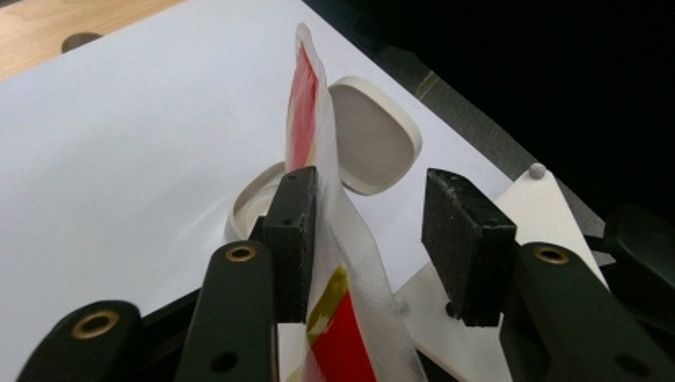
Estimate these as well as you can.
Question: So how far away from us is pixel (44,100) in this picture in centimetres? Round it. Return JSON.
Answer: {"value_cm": 31}

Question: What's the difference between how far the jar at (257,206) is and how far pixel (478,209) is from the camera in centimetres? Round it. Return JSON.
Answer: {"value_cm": 18}

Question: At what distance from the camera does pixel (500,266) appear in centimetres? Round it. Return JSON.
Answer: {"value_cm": 8}

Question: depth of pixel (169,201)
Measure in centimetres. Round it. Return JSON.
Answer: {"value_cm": 31}

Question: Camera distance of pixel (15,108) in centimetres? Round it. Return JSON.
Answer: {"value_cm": 30}

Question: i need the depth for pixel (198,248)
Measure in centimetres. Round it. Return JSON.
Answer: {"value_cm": 31}

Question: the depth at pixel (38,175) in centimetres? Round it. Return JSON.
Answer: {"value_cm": 29}

